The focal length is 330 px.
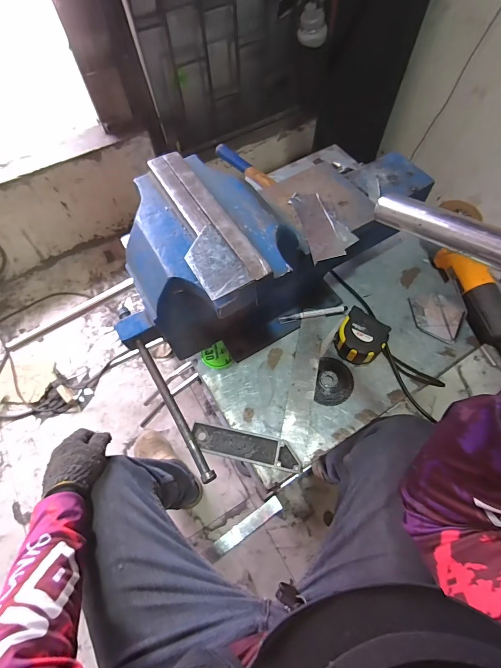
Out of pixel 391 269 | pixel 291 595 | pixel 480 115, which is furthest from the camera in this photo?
pixel 480 115

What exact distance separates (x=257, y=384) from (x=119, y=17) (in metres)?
1.16

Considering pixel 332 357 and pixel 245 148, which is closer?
pixel 332 357

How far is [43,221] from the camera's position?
1257 mm

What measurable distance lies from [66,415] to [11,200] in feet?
2.50

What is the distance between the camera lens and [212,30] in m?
1.13

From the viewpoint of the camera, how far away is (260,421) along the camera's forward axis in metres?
0.56

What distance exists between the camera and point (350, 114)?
4.294 feet

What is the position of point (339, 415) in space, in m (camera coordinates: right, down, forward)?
(0.150, 0.137, 0.559)

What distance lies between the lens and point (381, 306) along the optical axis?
659 mm

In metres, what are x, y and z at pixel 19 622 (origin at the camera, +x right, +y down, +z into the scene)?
(-0.217, 0.272, 0.314)

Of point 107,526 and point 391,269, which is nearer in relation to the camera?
point 107,526

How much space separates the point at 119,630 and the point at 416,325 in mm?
662

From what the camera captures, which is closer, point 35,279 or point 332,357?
point 332,357

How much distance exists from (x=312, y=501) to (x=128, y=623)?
633 mm

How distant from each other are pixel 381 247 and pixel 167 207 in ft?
1.54

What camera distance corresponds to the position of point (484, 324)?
0.59 m

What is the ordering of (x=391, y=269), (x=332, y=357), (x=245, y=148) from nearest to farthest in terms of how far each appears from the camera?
(x=332, y=357)
(x=391, y=269)
(x=245, y=148)

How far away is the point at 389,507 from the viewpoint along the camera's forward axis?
0.42 m

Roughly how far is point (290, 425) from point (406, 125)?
4.158 ft

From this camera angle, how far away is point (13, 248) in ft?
4.18

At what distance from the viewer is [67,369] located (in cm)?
118.1

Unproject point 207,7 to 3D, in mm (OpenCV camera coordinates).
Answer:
(-138, -1038, 1059)
